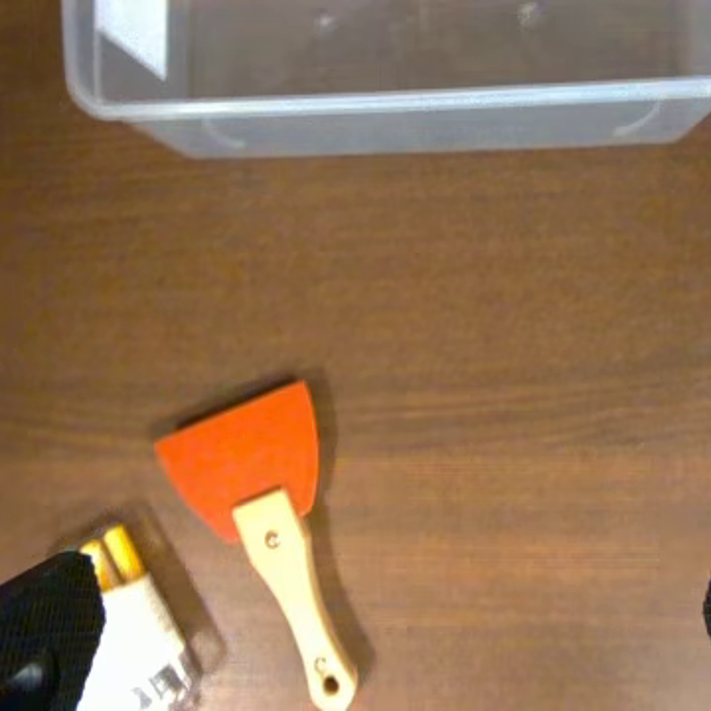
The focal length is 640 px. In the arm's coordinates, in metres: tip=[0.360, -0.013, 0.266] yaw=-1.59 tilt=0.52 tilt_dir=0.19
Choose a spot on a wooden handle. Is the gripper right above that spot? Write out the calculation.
Wooden handle: at (273, 532)
Where the gripper would land: (465, 440)
Error right in the picture: about -0.108 m
Error up in the picture: about -0.053 m
Picture right, in the arm's axes = (cos(yaw), sin(yaw)) = (cos(-1.59), sin(-1.59)) = (-0.019, -1.000)
Picture up, in the arm's axes = (-sin(yaw), cos(yaw)) = (1.000, -0.019)
Move = error right * picture right + error up * picture up = -0.108 * (-0.019, -1.000) + (-0.053) * (1.000, -0.019) = (-0.051, 0.109) m
Goal = tip + move = (0.360, -0.013) + (-0.051, 0.109) = (0.309, 0.096) m
Length of the move = sqrt((-0.051)^2 + 0.109^2) = 0.120 m
Lined up (within 0.02 m)? 0.120 >= 0.02, so no
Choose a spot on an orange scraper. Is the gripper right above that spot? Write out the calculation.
Orange scraper: at (241, 457)
Where the gripper would land: (465, 440)
Error right in the picture: about -0.128 m
Error up in the picture: about -0.010 m
Picture right, in the arm's axes = (cos(yaw), sin(yaw)) = (cos(-1.59), sin(-1.59)) = (-0.019, -1.000)
Picture up, in the arm's axes = (-sin(yaw), cos(yaw)) = (1.000, -0.019)
Move = error right * picture right + error up * picture up = -0.128 * (-0.019, -1.000) + (-0.010) * (1.000, -0.019) = (-0.008, 0.128) m
Goal = tip + move = (0.360, -0.013) + (-0.008, 0.128) = (0.352, 0.115) m
Length of the move = sqrt((-0.008)^2 + 0.128^2) = 0.128 m
Lined up (within 0.02 m)? 0.128 >= 0.02, so no
